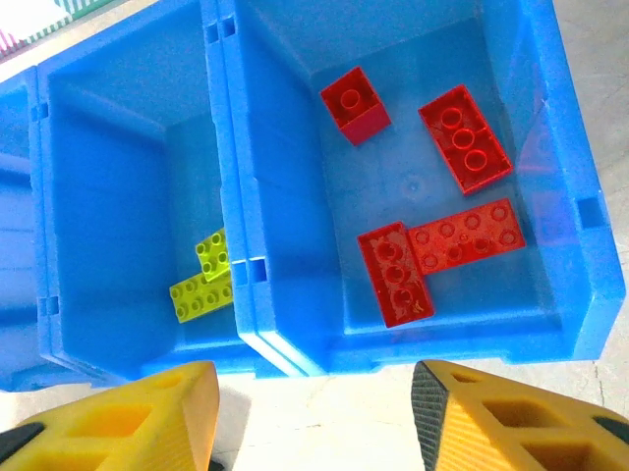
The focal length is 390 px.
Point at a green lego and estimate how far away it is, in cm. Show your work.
Position in the image: (212, 249)
Endpoints: (210, 237), (216, 279)
Size in pixels = √((216 − 210)² + (279 − 237)²) = 42 px
Real size ≈ 3.3 cm
Depth = focal length × real size / size in pixels = 390 × 3.3 / 42 = 30.6 cm
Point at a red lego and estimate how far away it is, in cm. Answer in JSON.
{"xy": [473, 152], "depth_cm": 24.1}
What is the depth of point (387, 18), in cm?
25.9
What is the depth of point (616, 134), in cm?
23.4
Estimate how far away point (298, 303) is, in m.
0.212
